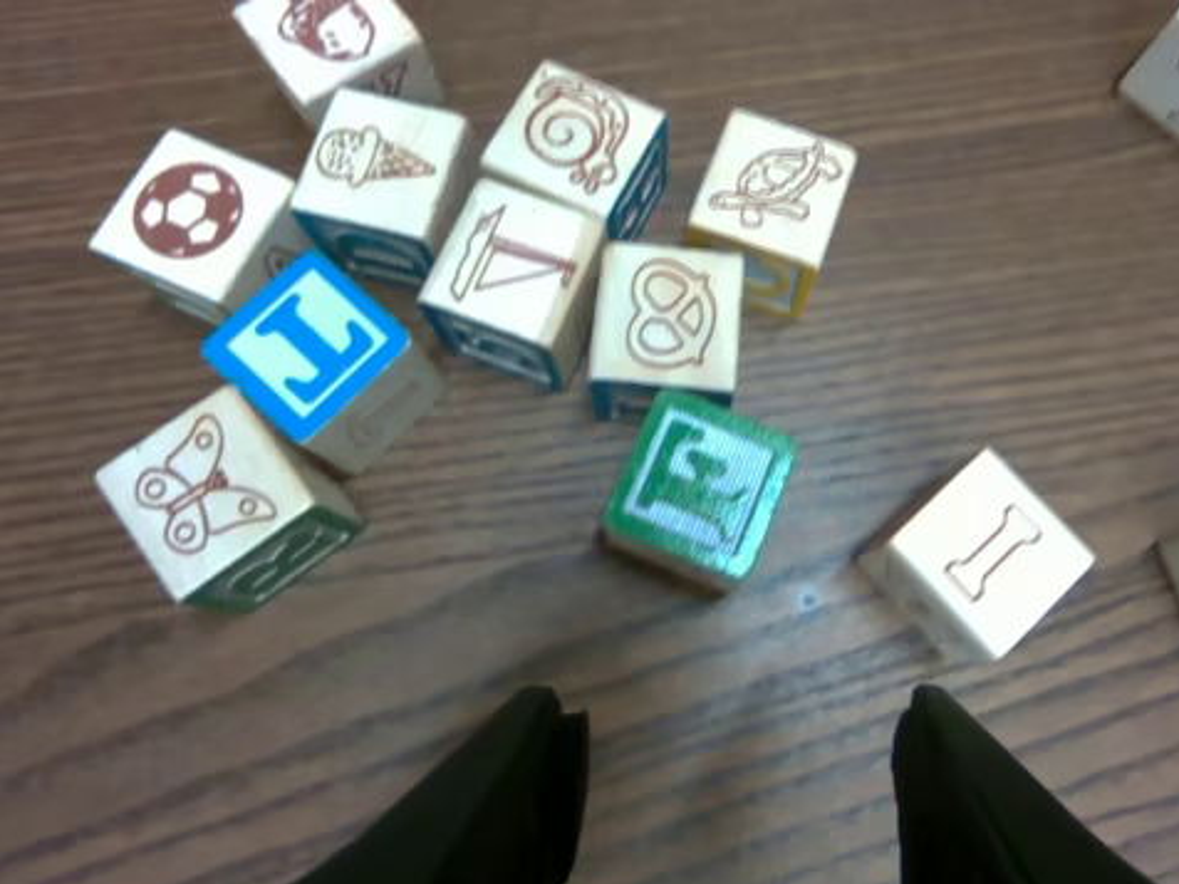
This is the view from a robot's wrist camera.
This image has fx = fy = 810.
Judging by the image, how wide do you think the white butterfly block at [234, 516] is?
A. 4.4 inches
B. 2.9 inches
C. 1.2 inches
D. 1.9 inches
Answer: C
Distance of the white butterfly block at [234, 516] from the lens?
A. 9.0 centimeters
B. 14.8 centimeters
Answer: B
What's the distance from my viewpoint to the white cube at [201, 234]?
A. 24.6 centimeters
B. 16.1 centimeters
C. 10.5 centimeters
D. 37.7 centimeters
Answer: B
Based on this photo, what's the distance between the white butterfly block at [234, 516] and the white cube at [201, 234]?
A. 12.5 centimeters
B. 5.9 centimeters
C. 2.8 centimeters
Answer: B
